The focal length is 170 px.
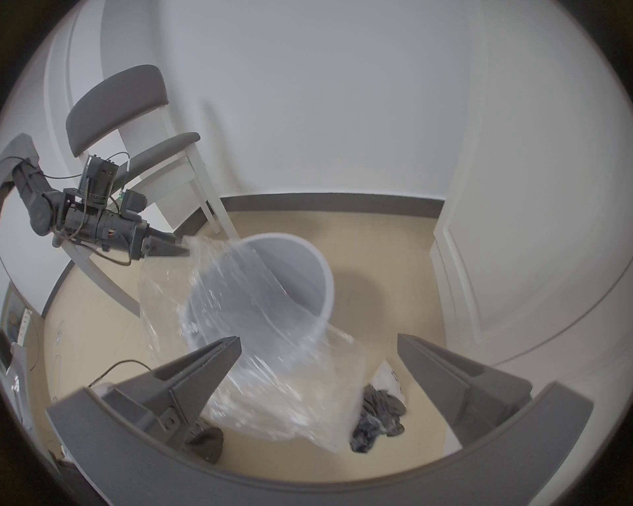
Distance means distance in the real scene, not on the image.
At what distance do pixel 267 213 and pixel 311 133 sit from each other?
0.424m

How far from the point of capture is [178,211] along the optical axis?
678mm

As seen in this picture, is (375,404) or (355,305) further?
(355,305)

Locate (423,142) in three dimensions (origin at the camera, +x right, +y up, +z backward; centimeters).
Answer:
(35.2, 37.0, -44.6)

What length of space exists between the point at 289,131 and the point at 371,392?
2.448 feet

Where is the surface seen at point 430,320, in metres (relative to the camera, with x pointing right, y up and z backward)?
(0.296, -0.173, -0.377)

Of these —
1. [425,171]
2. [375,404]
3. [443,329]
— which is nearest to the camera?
[375,404]

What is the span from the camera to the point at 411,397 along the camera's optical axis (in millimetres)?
268

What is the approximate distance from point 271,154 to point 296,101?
0.228 metres

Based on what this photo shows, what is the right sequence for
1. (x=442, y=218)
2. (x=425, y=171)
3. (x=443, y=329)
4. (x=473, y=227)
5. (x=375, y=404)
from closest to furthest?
(x=375, y=404) < (x=473, y=227) < (x=443, y=329) < (x=442, y=218) < (x=425, y=171)

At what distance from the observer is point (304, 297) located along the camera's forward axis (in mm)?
380

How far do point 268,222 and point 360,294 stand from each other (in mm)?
512

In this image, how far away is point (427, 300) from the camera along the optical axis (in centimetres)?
41.5

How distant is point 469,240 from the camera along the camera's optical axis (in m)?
0.276

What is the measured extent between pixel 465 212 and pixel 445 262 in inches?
5.44

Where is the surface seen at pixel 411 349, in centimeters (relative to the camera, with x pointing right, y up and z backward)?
(5.0, -5.1, -7.6)

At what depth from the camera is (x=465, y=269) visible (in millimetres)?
287

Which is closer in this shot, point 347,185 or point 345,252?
point 345,252

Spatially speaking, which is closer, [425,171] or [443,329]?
[443,329]

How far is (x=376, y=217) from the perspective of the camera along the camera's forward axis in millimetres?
681

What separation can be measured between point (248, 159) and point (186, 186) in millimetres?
379

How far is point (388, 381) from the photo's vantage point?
0.868 ft

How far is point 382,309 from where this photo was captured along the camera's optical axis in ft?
1.382
